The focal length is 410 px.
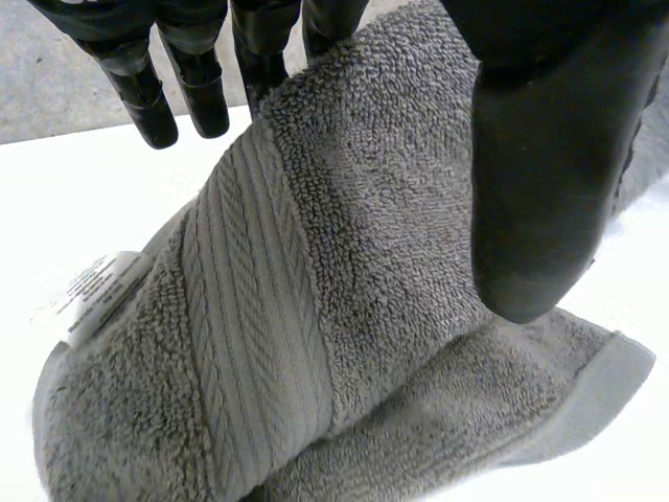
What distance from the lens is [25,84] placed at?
55.8 cm

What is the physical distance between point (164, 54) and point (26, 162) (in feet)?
0.853

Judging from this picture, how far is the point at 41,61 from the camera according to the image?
1.823ft

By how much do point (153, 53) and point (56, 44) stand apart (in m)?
0.121

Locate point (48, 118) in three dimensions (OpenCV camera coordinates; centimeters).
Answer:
(-41.5, -19.7, 58.8)

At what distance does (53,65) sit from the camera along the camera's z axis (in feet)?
1.849

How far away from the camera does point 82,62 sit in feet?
1.896

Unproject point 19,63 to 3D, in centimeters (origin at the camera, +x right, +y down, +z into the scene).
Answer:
(-42.4, -25.7, 54.6)

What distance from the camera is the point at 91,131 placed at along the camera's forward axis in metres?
0.606

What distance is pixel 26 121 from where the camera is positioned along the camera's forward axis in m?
0.577

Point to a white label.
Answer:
(92, 292)

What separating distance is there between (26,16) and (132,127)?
0.566ft

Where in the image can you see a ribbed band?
(251,314)

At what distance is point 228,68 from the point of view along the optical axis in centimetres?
67.3

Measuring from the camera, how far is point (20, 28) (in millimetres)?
531
